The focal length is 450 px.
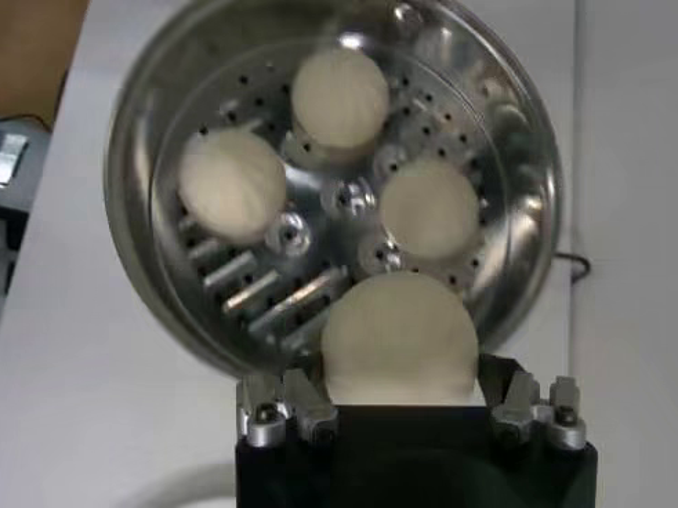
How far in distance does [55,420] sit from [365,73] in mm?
423

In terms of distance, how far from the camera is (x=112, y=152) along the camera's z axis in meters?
0.28

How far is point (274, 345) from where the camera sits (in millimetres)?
338

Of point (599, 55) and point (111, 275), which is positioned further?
point (599, 55)

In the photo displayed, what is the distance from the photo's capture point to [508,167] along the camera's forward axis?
1.182ft

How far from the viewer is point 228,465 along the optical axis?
1.484 ft

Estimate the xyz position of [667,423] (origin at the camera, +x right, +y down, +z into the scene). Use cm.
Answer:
(28.1, 14.5, 35.9)

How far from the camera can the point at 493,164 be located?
1.241 ft

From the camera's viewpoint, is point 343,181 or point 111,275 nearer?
point 343,181

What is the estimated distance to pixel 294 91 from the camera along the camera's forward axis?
1.174ft

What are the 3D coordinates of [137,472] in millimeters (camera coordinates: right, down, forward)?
(-191, 208, 445)

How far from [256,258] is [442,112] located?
0.20 meters

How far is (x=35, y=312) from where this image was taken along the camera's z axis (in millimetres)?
465

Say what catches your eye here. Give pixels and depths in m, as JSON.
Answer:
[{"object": "baozi", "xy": [398, 338], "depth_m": 0.226}]

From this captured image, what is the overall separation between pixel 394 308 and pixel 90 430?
369mm

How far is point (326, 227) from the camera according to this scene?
14.19 inches

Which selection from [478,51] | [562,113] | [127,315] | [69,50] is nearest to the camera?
[478,51]

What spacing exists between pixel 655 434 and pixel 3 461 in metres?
0.59
